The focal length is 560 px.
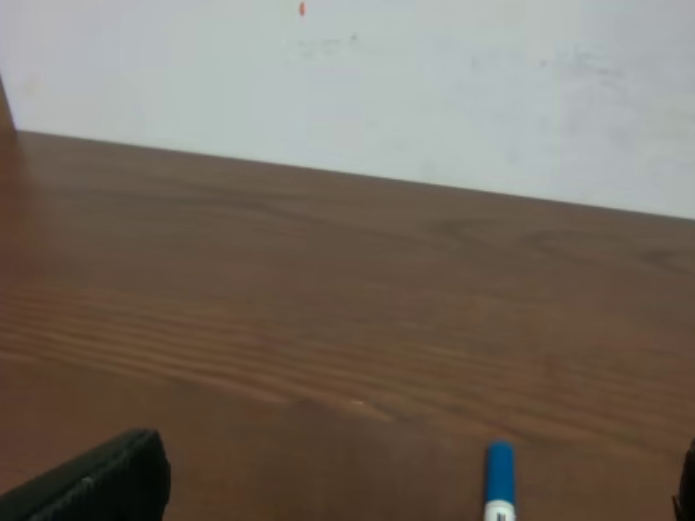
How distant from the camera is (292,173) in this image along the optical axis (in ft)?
2.07

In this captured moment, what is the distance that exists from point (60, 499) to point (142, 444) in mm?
19

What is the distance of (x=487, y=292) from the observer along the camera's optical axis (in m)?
0.44

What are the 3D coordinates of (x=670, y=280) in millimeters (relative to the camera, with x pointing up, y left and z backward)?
(-18, -283, -454)

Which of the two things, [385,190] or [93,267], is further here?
[385,190]

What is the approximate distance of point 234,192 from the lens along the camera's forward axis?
1.930ft

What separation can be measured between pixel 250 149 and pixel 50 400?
1.253 ft

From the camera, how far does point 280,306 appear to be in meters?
0.42

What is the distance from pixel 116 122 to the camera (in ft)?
2.23

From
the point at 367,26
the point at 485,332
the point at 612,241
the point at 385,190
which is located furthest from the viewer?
the point at 385,190

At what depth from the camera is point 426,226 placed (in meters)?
0.53

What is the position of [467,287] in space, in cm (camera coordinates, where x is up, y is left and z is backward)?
(-2.2, -9.8, -44.3)

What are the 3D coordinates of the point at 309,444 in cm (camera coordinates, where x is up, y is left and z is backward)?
(-10.1, 1.9, -30.7)

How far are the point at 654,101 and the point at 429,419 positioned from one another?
1.319 ft

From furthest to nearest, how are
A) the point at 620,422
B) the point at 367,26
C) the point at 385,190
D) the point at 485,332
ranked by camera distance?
the point at 385,190
the point at 367,26
the point at 485,332
the point at 620,422

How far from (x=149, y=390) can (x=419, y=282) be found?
21.1cm

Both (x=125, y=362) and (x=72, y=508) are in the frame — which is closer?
(x=72, y=508)

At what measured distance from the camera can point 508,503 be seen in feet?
0.83

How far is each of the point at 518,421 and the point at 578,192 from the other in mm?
342

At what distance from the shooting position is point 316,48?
22.63 inches

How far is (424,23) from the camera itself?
0.53 meters

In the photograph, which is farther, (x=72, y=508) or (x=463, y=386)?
(x=463, y=386)

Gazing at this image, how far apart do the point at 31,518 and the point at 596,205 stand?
603 mm
